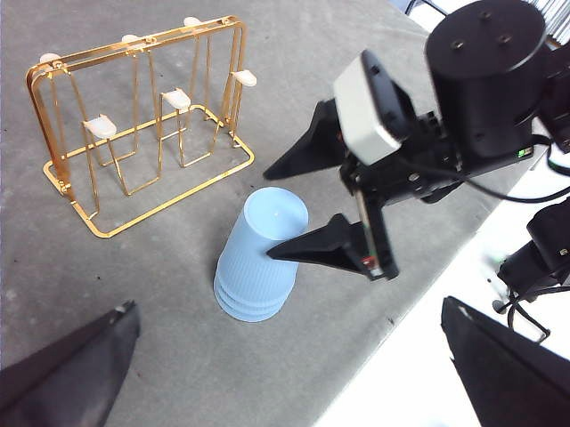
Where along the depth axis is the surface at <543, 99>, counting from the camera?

approx. 0.237 m

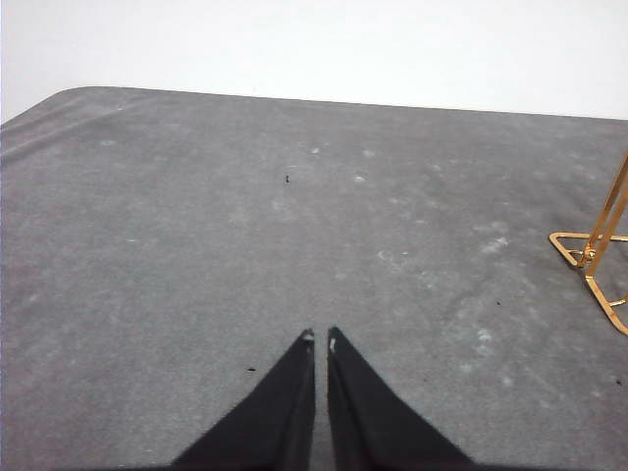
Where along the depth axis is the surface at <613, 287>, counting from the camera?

approx. 0.348 m

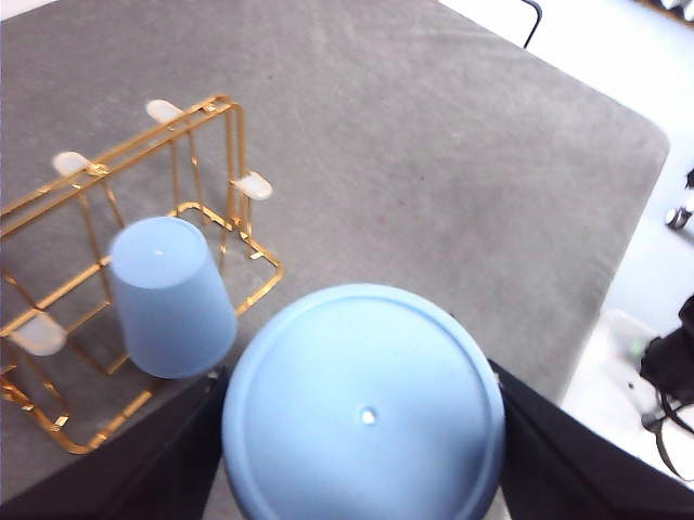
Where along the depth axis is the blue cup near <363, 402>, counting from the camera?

approx. 0.098 m

